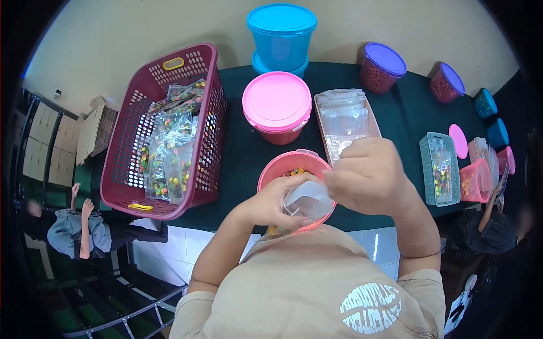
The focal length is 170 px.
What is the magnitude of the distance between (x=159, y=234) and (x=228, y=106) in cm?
152.1

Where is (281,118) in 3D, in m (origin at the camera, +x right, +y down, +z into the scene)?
(0.019, -0.151, 0.474)

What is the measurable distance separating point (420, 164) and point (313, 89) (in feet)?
2.011

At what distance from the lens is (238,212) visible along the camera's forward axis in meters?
0.273

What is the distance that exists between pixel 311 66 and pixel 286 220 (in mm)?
781

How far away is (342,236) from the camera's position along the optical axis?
417mm

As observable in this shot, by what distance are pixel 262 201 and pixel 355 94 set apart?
584 mm

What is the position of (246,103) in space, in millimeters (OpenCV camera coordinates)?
(-83, -208, 489)

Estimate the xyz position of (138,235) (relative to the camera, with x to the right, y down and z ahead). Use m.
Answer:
(-1.361, 0.640, 1.253)

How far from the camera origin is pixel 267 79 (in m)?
0.479

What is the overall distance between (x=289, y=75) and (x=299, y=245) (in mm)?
477

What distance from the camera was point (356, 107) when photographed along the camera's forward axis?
23.53 inches

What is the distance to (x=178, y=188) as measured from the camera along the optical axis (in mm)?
521

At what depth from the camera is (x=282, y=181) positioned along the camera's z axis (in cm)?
26.0

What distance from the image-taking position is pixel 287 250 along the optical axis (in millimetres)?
312

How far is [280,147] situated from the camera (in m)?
0.715

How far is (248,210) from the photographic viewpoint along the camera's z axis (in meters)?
0.263
